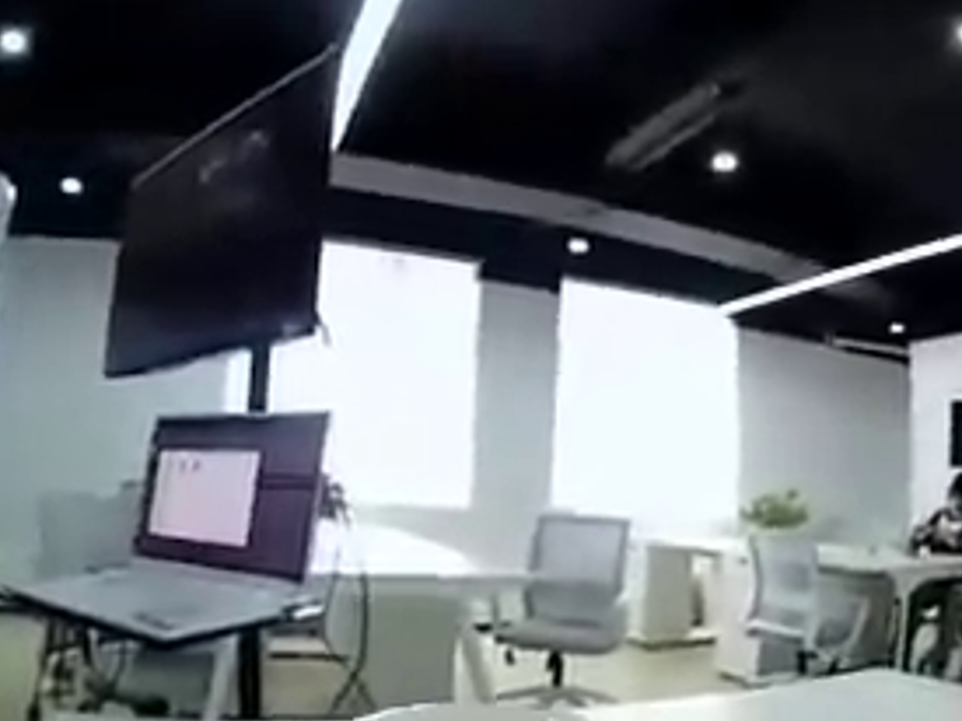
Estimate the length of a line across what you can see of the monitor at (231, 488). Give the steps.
Actual size ≈ 20.9 cm
Edges: (219, 570), (243, 417)
Size in the image = √((243 − 219)² + (570 − 417)²) = 155 px
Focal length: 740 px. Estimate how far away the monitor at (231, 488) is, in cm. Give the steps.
Depth = focal length × actual size / size in the image = 740 × 20.9 / 155 = 99.8 cm
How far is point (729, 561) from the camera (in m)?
3.749
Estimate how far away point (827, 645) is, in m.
2.925
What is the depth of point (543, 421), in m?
4.911
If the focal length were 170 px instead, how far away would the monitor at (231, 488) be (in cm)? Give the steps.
Depth = focal length × actual size / size in the image = 170 × 20.9 / 155 = 22.9 cm
